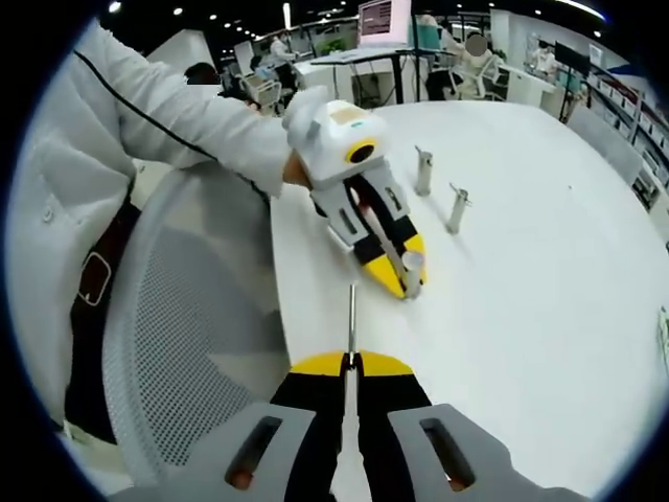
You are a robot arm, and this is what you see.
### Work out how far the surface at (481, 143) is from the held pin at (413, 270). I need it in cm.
40.2 cm

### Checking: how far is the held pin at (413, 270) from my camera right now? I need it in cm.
16.6 cm

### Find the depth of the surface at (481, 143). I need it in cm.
36.6 cm

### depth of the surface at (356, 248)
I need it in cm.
19.5 cm

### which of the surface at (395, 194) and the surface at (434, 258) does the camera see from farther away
The surface at (434, 258)

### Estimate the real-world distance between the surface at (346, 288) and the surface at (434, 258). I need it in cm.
10.5 cm

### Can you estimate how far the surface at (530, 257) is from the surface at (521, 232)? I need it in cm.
4.2 cm

